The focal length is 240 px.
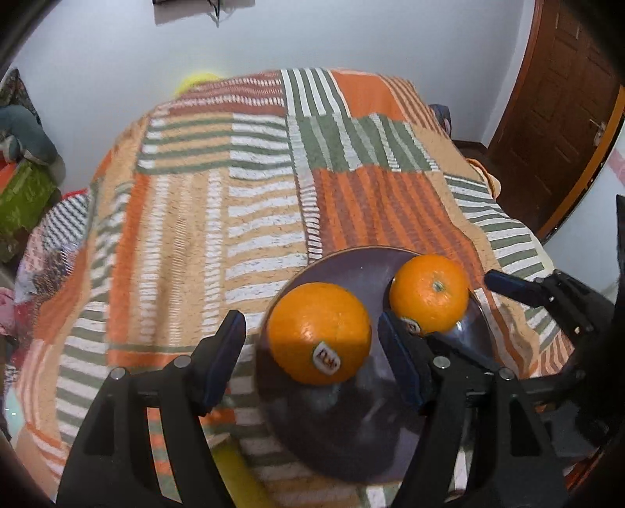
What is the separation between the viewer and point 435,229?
0.247 metres

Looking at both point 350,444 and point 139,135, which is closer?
point 350,444

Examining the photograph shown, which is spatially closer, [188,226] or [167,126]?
[188,226]

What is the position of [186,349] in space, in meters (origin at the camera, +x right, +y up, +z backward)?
(-0.105, -0.080, -0.167)

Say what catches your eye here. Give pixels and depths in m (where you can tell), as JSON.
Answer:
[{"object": "dark purple plate", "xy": [352, 438], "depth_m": 0.130}, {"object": "brown door", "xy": [555, 117]}, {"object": "stickered orange", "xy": [319, 333], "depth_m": 0.125}]

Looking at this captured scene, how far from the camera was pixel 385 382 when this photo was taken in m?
0.155

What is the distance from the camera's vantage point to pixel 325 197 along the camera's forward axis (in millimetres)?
251

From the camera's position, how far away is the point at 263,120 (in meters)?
0.293

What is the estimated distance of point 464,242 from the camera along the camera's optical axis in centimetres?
23.1

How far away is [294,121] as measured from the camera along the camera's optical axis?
313 mm

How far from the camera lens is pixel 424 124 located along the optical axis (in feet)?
1.224

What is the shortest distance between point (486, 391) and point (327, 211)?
0.212 meters

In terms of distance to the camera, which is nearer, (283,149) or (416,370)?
(416,370)

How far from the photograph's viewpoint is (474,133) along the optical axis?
4.965 feet

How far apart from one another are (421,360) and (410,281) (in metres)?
0.092

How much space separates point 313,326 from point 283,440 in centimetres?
8.6

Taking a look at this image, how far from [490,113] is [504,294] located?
7.107ft

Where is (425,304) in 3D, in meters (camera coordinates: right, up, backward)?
(0.076, -0.035, -0.147)
